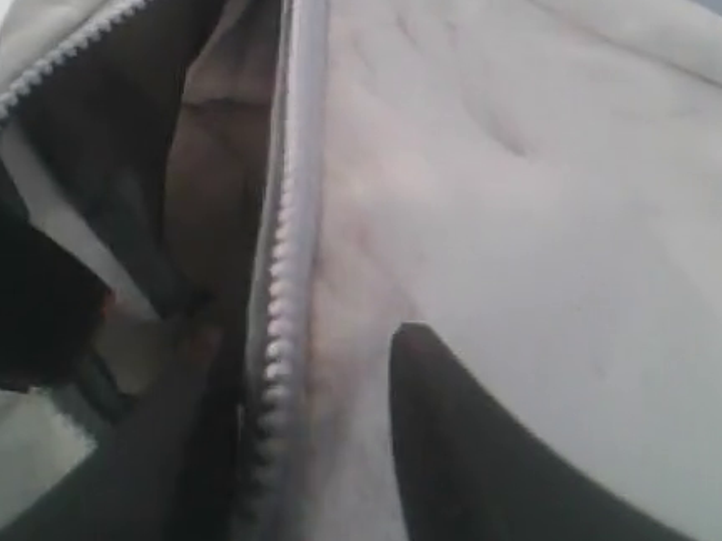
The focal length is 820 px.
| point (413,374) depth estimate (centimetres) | 10.3 |
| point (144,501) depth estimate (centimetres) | 7.7 |
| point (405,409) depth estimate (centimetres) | 10.8 |
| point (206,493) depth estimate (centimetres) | 9.4 |
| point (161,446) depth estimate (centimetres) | 8.7 |
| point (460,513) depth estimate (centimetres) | 8.2 |
